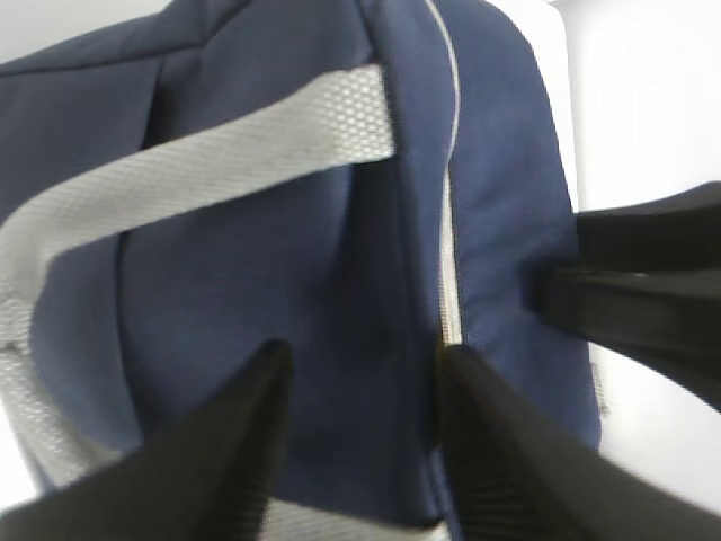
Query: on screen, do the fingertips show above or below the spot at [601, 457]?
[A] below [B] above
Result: B
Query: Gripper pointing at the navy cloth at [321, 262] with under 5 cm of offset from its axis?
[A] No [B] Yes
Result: B
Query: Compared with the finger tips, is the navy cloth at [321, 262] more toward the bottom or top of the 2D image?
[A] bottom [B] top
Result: B
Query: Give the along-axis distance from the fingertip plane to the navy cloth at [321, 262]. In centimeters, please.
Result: 1.4 cm
